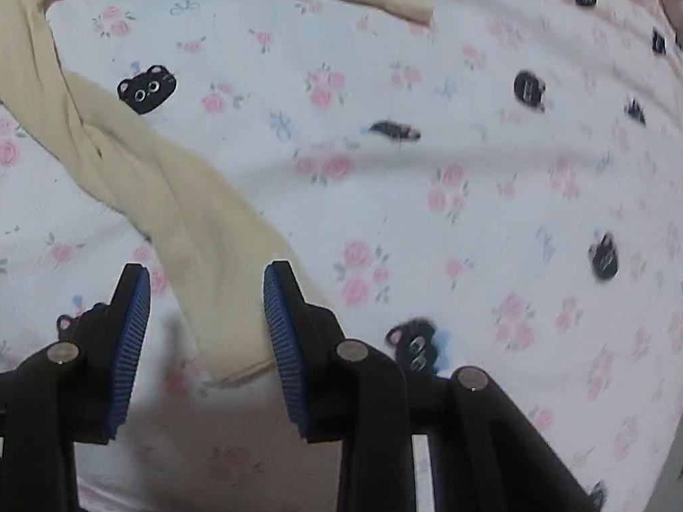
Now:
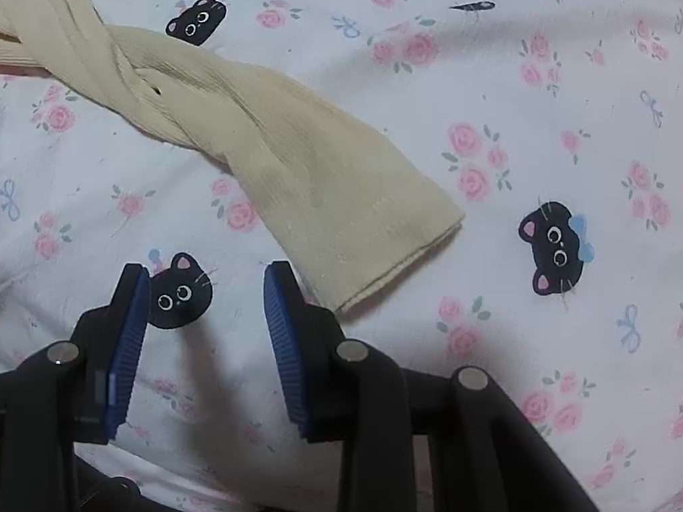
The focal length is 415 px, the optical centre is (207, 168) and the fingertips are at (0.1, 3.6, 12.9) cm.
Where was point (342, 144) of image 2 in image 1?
[245, 249]
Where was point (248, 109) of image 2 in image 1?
[175, 193]
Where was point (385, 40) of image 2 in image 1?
[308, 156]
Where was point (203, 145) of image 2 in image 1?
[132, 214]
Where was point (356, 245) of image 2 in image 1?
[243, 334]
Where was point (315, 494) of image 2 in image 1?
[195, 509]
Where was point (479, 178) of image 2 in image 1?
[361, 289]
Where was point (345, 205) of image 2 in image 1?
[241, 297]
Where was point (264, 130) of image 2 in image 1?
[186, 216]
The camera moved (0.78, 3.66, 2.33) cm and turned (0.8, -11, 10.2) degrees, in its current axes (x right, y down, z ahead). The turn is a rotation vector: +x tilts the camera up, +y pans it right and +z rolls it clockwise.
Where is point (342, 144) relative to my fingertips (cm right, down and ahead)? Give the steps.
Match in image 1: (245, 249)
Lens distortion: small
Without the rotation = (245, 249) rotated by (-0.8, 11, -10.2) degrees = (343, 243)
Disparity in y = 243 - 144 = 99 px
Pixels from centre = 243 - 168 = 75 px
Depth = (focal length × move down - pixels from centre × move ahead) / disparity = (415 × 3.66 - 75 × 2.33) / 99 = (1518.9 - 174.75) / 99 = 1344.15 / 99 = 13.6 cm
Right of the camera ≈ 4.6 cm
Down from the camera ≈ -0.8 cm
From the fingertips = (right, down, depth) - fingertips = (4.6, -0.8, 13.6) - (0.1, 3.6, 12.9) = (4.5, -4.4, 0.7) cm
Between the fingers? no
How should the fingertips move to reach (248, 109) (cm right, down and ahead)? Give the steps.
Match in image 1: (175, 193)
Lens distortion: small
Without the rotation = (175, 193) rotated by (-0.8, 11, -10.2) degrees = (260, 197)
Disparity in y = 197 - 109 = 88 px
Pixels from centre = 197 - 168 = 29 px
Depth = (focal length × move down - pixels from centre × move ahead) / disparity = (415 × 3.66 - 29 × 2.33) / 88 = (1518.9 - 67.57) / 88 = 1451.33 / 88 = 16.5 cm
Right of the camera = (x - centre x) × depth / focal length = (248 - 207) × 16.5 / 415 = 1.6 cm
Down from the camera = (y - centre y) × depth / focal length = (109 - 168) × 16.5 / 415 = -2.3 cm
From the fingertips = (right, down, depth) - fingertips = (1.6, -2.3, 16.5) - (0.1, 3.6, 12.9) = (1.5, -5.9, 3.6) cm
Between the fingers? no
